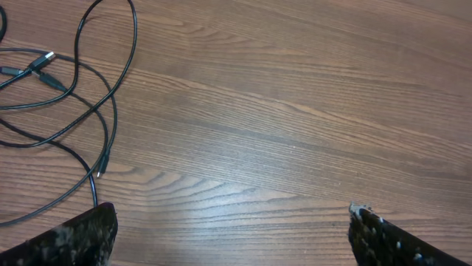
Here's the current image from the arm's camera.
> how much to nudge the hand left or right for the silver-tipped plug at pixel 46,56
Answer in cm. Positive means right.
-29.0
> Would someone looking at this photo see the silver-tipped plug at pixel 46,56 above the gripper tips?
yes
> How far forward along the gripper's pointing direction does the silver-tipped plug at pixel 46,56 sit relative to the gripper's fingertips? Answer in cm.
30.5
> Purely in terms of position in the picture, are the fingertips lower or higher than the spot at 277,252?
higher
